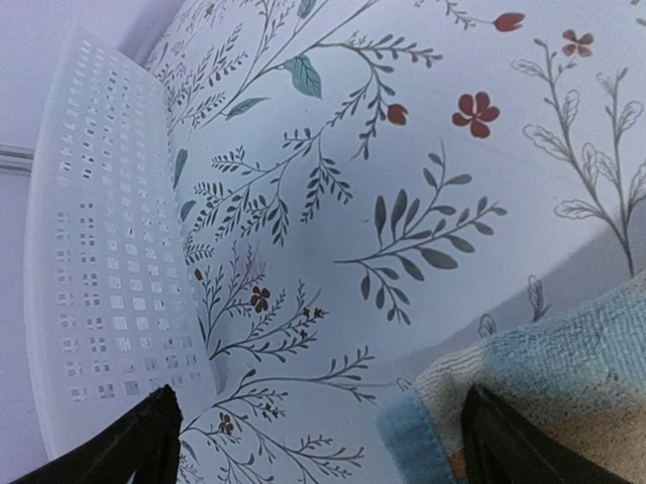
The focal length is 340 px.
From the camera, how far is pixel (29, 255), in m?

0.106 metres

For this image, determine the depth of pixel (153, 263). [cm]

18.1 centimetres

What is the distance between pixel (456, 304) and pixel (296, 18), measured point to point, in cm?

16.7 centimetres

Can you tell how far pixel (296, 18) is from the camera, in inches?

6.6 inches

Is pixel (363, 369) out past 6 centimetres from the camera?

yes

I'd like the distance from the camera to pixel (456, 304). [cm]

10.5 centimetres

